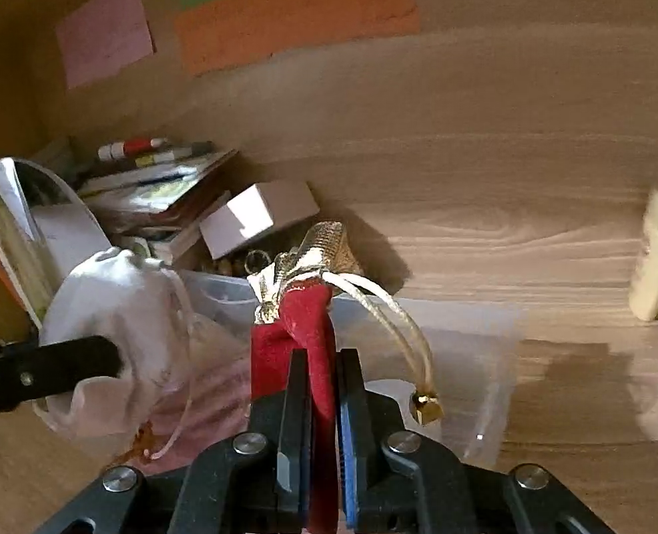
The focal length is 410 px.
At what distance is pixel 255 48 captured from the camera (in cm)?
29.4

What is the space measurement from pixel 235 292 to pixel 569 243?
263 mm

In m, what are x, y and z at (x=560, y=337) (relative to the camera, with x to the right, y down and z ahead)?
(0.171, 0.053, 0.267)

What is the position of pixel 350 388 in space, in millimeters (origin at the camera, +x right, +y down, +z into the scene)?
(5, 29, 97)

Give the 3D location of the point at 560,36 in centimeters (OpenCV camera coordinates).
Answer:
(15.6, -15.3, 21.2)

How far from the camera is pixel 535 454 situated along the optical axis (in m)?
0.199

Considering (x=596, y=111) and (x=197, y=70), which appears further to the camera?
(x=197, y=70)

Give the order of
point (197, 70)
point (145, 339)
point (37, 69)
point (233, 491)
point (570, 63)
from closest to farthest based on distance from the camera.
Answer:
1. point (233, 491)
2. point (145, 339)
3. point (570, 63)
4. point (197, 70)
5. point (37, 69)

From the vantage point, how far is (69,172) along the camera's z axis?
408 mm

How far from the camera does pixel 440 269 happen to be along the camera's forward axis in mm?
349

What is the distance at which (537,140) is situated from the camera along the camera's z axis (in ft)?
0.852

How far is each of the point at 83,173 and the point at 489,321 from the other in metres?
0.420

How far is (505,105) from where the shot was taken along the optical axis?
25.6 cm

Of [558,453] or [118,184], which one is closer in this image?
[558,453]

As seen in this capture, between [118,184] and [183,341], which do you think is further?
[118,184]

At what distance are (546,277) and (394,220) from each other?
14.0 cm

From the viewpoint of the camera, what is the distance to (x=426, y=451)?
76mm

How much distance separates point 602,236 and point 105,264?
0.339 m

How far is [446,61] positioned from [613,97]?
125 mm

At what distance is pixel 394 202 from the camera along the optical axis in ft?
1.087

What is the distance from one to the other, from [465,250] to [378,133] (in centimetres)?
12.0

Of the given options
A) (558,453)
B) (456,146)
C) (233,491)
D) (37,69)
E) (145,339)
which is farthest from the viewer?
(37,69)

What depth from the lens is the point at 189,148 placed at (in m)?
0.339
